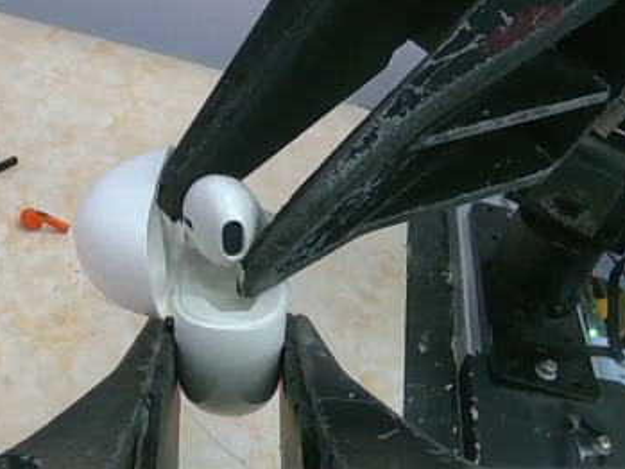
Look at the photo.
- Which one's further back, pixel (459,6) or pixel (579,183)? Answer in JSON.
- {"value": "pixel (579,183)"}
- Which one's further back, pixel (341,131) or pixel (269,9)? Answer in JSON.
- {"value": "pixel (341,131)"}
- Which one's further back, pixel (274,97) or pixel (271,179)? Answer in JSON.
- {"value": "pixel (271,179)"}
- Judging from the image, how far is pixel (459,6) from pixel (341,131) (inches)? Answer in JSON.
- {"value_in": 20.0}
